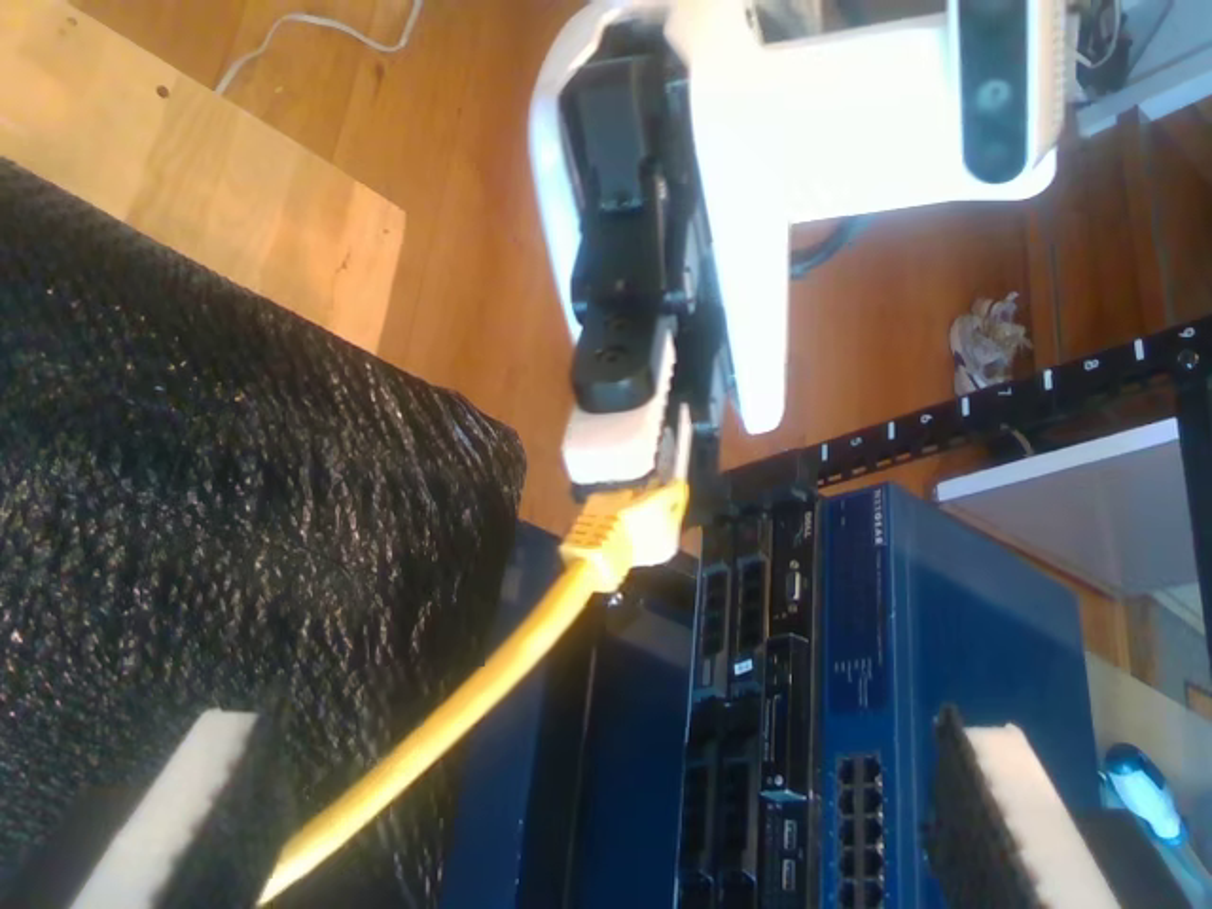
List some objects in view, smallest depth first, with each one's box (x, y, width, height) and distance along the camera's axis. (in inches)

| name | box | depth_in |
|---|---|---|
| black plastic sheet | [0, 161, 525, 744] | 22.4 |
| blue network switch | [818, 485, 280, 424] | 23.8 |
| light wooden board | [0, 0, 405, 352] | 26.8 |

